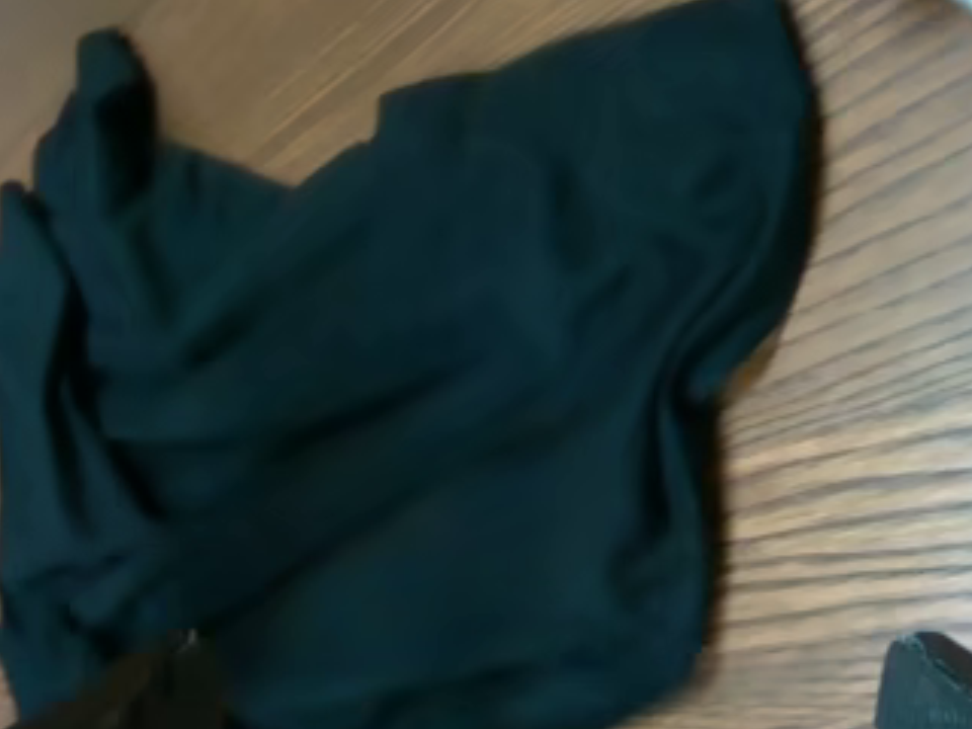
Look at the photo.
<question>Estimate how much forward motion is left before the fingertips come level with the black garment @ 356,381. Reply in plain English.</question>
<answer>Still 250 millimeters.</answer>
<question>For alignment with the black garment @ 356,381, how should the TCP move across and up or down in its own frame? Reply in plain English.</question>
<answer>Move the gripper 72 millimeters left and 100 millimeters down.</answer>
